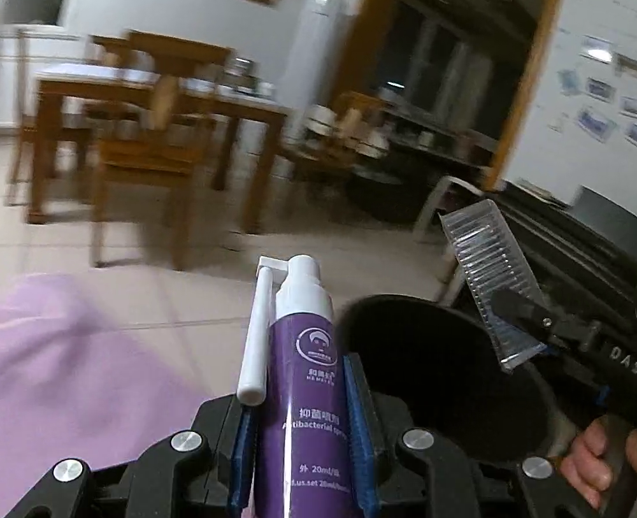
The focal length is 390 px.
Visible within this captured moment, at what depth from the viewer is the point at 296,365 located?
0.324 ft

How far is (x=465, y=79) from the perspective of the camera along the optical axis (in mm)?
4643

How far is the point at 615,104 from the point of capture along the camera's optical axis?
1.59m

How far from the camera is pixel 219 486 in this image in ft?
0.21

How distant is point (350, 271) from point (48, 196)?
1.89m

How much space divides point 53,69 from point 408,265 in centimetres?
256.9

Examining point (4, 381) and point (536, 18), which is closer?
point (4, 381)

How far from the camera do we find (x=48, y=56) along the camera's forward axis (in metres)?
2.38

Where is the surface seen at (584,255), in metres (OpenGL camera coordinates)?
(1.133, 0.027, -1.400)

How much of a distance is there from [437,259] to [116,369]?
306.3cm

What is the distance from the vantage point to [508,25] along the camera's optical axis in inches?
136.73

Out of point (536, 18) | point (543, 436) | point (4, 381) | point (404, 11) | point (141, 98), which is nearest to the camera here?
point (4, 381)

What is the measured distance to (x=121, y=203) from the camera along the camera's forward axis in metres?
2.16

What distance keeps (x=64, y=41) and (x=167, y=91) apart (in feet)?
7.20

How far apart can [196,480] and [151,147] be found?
1664 mm

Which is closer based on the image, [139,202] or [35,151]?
[35,151]

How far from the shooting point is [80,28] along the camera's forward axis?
2.44 metres

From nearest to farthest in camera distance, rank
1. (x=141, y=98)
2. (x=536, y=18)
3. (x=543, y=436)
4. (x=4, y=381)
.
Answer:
(x=4, y=381)
(x=543, y=436)
(x=141, y=98)
(x=536, y=18)

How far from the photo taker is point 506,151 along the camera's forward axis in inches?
88.45

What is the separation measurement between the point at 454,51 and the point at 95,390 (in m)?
5.36

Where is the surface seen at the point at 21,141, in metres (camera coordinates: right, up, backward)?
(-1.702, 0.705, -1.723)

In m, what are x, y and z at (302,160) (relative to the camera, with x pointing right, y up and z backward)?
(-0.111, 0.724, -2.830)

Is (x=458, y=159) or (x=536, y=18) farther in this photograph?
(x=458, y=159)
